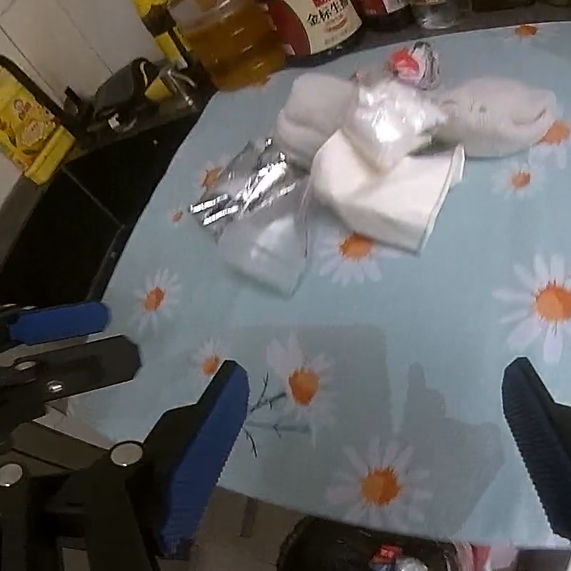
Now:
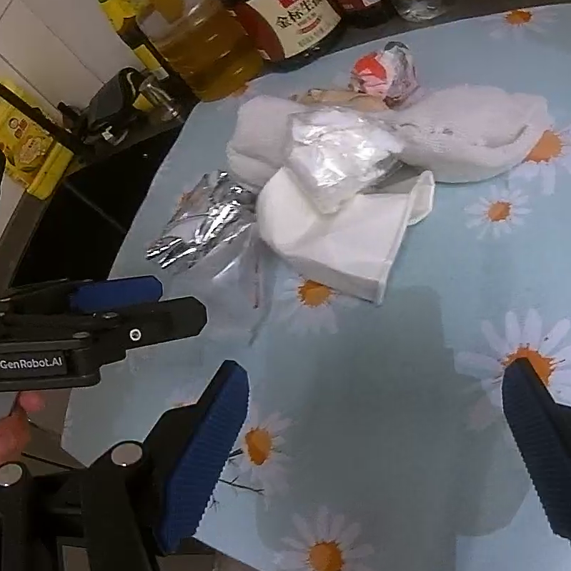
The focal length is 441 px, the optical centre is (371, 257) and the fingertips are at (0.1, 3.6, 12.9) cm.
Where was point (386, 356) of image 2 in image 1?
[429, 296]
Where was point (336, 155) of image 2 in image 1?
[396, 118]
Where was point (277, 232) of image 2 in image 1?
[335, 183]
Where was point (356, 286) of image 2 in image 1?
[403, 234]
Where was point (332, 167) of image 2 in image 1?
[392, 128]
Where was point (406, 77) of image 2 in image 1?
[433, 72]
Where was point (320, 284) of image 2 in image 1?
[364, 237]
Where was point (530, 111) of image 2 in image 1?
[545, 100]
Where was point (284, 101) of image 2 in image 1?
[332, 78]
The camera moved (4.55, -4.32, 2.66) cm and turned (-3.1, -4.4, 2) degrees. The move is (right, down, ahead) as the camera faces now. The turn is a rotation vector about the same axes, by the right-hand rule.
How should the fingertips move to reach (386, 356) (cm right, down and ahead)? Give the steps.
Match in image 1: (429, 296)
Lens distortion: small
Without the rotation = (429, 296) rotated by (3.1, 4.4, -2) degrees = (465, 270)
Disparity in y = 270 − 356 = -86 px
Pixels from centre = 270 − 257 = 13 px
Depth = (focal length × move down − pixels from centre × move ahead) / disparity = (441 × (-4.32) − 13 × 2.66) / (-86) = (-1905.12 − 34.58) / (-86) = -1939.7 / (-86) = 22.6 cm
Right of the camera = (x − centre x) × depth / focal length = (386 − 371) × 22.6 / 441 = 0.8 cm
Down from the camera = (y − centre y) × depth / focal length = (356 − 257) × 22.6 / 441 = 5.1 cm
From the fingertips = (right, down, depth) − fingertips = (0.8, 5.1, 22.6) − (0.1, 3.6, 12.9) = (0.7, 1.5, 9.7) cm
Between the fingers? no
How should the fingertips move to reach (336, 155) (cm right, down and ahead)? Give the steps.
Match in image 1: (396, 118)
Lens distortion: small
Without the rotation = (396, 118) rotated by (3.1, 4.4, -2) degrees = (426, 89)
Disparity in x = 426 − 336 = 90 px
Pixels from centre = 426 − 371 = 55 px
Depth = (focal length × move right − pixels from centre × move ahead) / disparity = (441 × 4.55 − 55 × 2.66) / 90 = (2006.55 − 146.3) / 90 = 1860.25 / 90 = 20.7 cm
Right of the camera = (x − centre x) × depth / focal length = (336 − 371) × 20.7 / 441 = -1.6 cm
Down from the camera = (y − centre y) × depth / focal length = (155 − 257) × 20.7 / 441 = -4.8 cm
From the fingertips = (right, down, depth) − fingertips = (-1.6, -4.8, 20.7) − (0.1, 3.6, 12.9) = (-1.7, -8.4, 7.8) cm
Between the fingers? no
